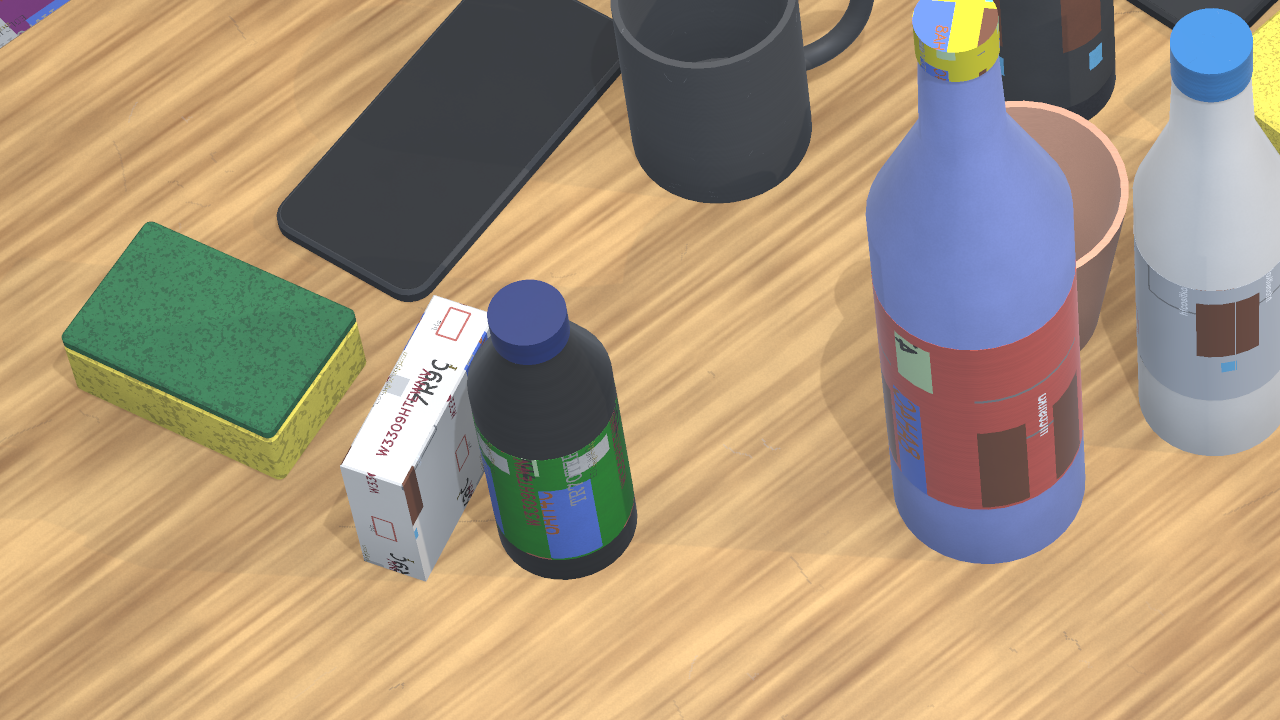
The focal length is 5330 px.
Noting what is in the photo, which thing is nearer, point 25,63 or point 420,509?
point 420,509

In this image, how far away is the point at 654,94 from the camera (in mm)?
2146

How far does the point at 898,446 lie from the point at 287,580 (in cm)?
25.3

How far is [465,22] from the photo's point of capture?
2.251 metres

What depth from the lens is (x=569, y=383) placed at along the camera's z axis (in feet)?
6.597

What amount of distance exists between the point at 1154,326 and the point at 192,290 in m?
0.392

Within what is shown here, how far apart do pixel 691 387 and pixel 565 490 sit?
0.117 meters

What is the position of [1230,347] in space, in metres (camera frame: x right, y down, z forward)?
(0.226, -0.005, 2.043)

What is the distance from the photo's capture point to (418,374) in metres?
2.076

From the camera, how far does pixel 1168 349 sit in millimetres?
2055

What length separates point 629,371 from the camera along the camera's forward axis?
2.154 m

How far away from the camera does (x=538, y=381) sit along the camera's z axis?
2.006 m

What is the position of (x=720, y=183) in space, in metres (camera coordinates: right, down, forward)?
(0.033, -0.072, 2.185)

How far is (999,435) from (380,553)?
25.9 centimetres

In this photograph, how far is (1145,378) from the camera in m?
2.092

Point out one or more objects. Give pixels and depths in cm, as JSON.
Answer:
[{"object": "phone", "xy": [452, 140], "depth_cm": 221.7}]

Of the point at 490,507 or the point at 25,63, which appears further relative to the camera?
the point at 25,63
